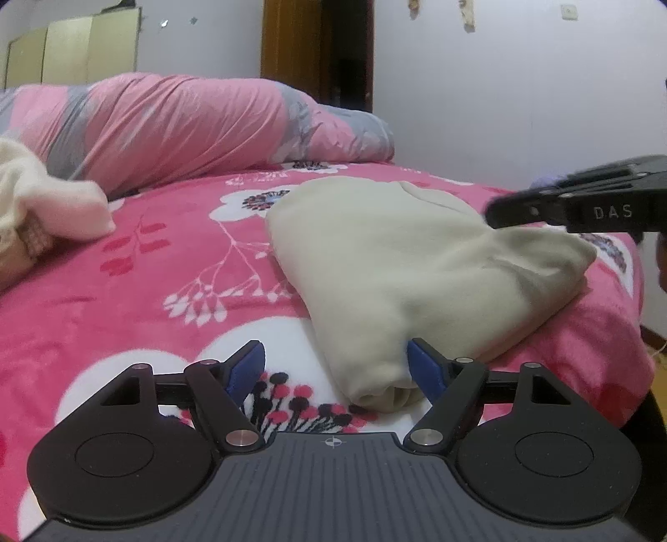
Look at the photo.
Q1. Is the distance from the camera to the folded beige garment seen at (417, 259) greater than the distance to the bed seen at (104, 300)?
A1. no

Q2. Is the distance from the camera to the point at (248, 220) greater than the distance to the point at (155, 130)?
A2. no

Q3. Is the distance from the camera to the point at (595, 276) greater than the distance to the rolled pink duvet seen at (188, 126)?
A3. no

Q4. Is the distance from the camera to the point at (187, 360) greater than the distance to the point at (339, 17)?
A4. no

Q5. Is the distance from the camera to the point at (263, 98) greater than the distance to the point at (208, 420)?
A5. yes

